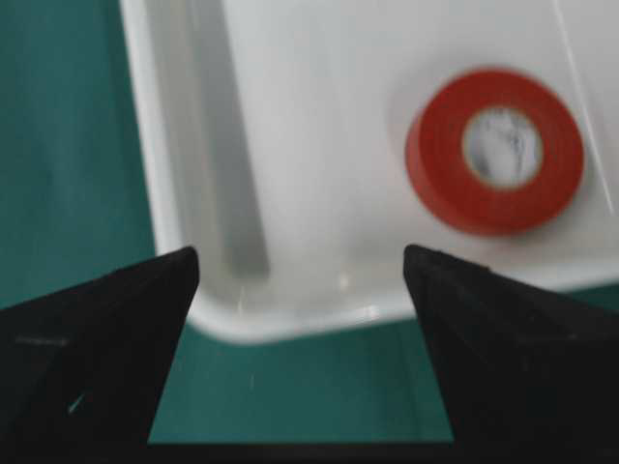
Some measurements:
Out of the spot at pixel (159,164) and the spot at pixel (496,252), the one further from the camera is the spot at pixel (496,252).
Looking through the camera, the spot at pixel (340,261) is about 10.4 in away.
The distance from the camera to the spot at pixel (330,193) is 10.6 in.
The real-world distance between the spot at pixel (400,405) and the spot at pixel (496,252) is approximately 3.1 in.
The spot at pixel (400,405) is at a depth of 10.2 in.
